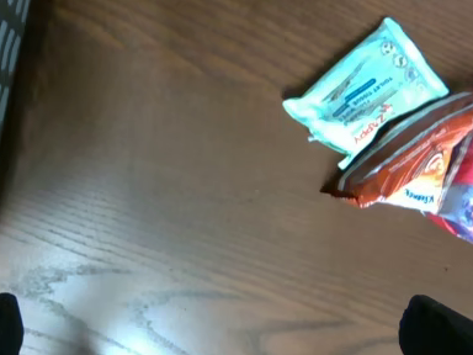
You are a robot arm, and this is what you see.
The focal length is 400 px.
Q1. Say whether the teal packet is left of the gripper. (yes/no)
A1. no

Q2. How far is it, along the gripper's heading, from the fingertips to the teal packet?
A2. 0.269m

